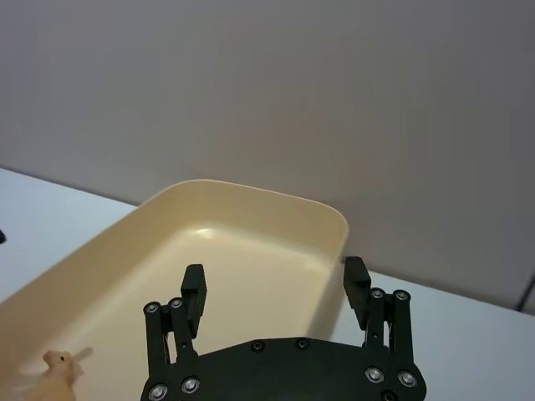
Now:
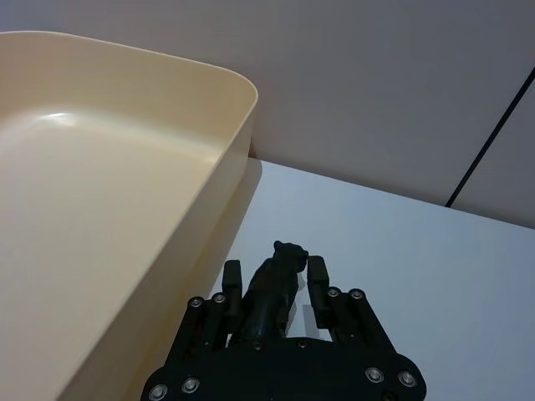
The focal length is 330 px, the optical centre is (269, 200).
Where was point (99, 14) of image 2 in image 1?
[238, 168]
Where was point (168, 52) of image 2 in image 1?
[283, 190]
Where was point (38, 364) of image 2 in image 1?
out of view
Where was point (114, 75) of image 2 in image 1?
[245, 205]
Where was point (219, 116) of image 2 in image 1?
[318, 234]
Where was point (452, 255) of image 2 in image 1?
[524, 359]
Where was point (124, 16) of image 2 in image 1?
[255, 169]
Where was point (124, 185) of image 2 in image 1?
[252, 285]
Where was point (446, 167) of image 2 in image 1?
[511, 278]
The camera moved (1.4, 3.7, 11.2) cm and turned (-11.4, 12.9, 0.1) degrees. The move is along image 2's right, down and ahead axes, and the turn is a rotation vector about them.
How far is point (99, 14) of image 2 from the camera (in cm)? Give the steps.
Match in image 1: (238, 168)
Lens distortion: small
Without the rotation = (238, 168) rotated by (11.4, -12.9, -0.1) degrees = (157, 96)
Disparity in y = 96 − 14 = 82 px
Pixels from centre = 96 − 200 = -104 px
Depth = (focal length × move down − pixels from centre × move ahead) ÷ disparity = (330 × 3.7 − (-104) × 11.2) ÷ 82 = (1221 − (-1164.8)) ÷ 82 = 2385.8 ÷ 82 = 29.1 cm
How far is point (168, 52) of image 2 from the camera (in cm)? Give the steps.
Match in image 1: (283, 190)
Lens distortion: small
Without the rotation = (283, 190) rotated by (11.4, -12.9, -0.1) degrees = (207, 122)
Disparity in y = 122 − 52 = 70 px
Pixels from centre = 122 − 200 = -78 px
Depth = (focal length × move down − pixels from centre × move ahead) ÷ disparity = (330 × 3.7 − (-78) × 11.2) ÷ 70 = (1221 − (-873.6)) ÷ 70 = 2094.6 ÷ 70 = 29.9 cm
